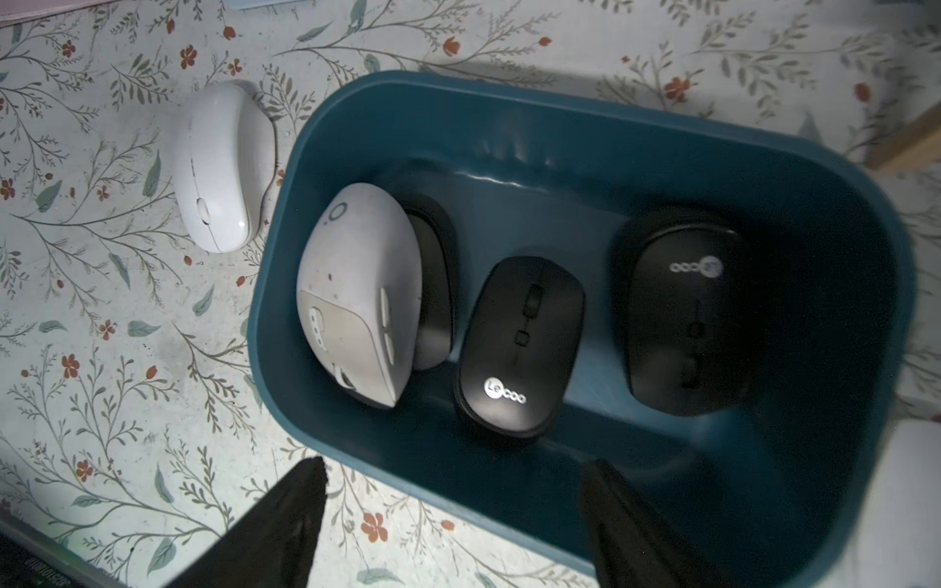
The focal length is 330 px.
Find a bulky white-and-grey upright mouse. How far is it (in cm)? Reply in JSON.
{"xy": [357, 296], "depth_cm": 13.8}
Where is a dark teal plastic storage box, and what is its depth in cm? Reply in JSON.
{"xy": [508, 97], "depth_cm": 13.4}
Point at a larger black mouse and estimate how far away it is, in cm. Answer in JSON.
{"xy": [687, 311], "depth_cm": 14.9}
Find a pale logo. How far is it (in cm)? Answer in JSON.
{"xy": [494, 389], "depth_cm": 16.5}
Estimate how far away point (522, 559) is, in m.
0.19
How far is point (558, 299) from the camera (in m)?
0.17
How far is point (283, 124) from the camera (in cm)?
23.4
